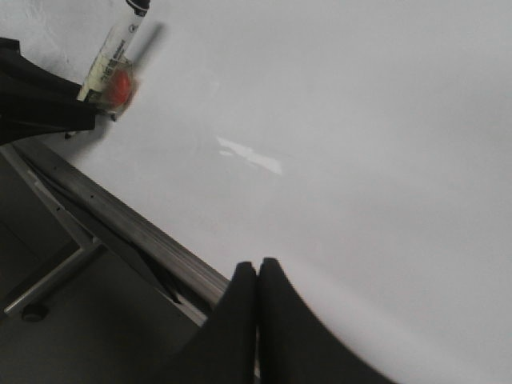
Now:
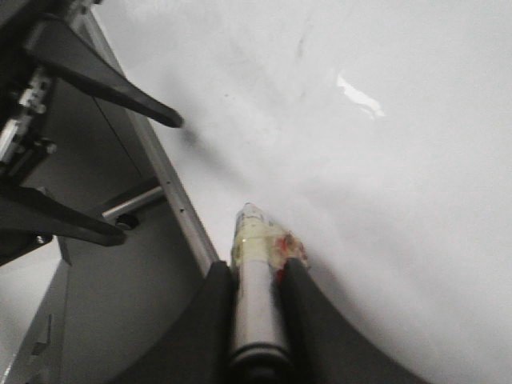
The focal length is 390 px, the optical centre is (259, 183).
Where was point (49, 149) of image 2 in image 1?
moved
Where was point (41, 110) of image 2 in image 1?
moved
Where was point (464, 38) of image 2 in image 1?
out of view
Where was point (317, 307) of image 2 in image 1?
on the gripper
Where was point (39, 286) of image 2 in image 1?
out of view
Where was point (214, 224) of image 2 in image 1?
[85, 161]
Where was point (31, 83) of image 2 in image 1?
out of view
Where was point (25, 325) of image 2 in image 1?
out of view
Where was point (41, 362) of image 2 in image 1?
out of view
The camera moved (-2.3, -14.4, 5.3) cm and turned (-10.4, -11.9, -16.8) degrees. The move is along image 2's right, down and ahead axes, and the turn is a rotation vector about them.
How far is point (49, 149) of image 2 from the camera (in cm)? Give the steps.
Same point in image 1: it moved, so can't triangulate
Depth: about 23.0 cm
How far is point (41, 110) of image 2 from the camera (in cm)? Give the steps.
Same point in image 1: it moved, so can't triangulate
Depth: about 21.9 cm
